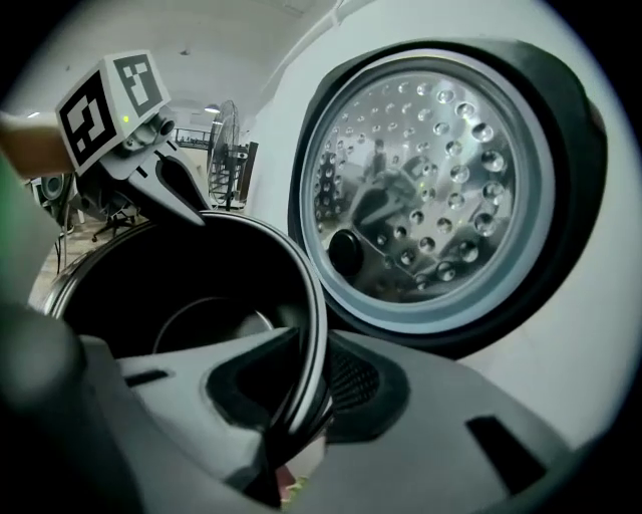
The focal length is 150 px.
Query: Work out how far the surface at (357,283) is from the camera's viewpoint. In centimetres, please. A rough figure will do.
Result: 14
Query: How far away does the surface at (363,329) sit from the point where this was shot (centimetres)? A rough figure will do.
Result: 12
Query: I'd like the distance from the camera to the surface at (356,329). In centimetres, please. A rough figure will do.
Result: 12
